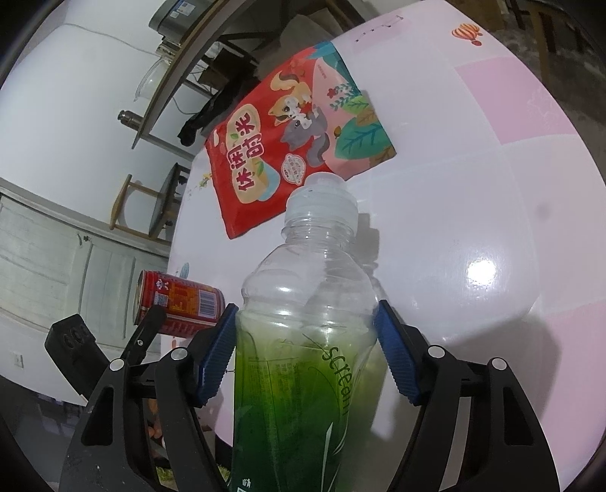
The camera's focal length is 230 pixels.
> Find the distance between the green-labelled bottle at pixel <303, 341> and the camera. I need it in centimetres. Just the number.
9.1
> The spot at <126, 272> is less than 260 cm from camera, true? Answer yes or no.
Yes.
> If I'm looking through this camera, how far away is the spot at <301, 78> in centimetres? Just the number.
15.9
> Could you tell me how far apart the spot at <126, 272> and the green-labelled bottle at pixel <303, 341> really are in centimetres? Just the number.
178.7
> is the spot at <425, 425> behind the spot at <307, 114> depth-wise
Answer yes or no.
No.
> How far off is the spot at <353, 109> from the spot at <425, 425> in centimetres? Just the number.
17.8
> What's the depth of the spot at <448, 341> in this frame in centimetres? Just the number.
9.7
> Which of these two is further from the camera: the spot at <353, 109>, the spot at <456, 313>?
spot at <353, 109>
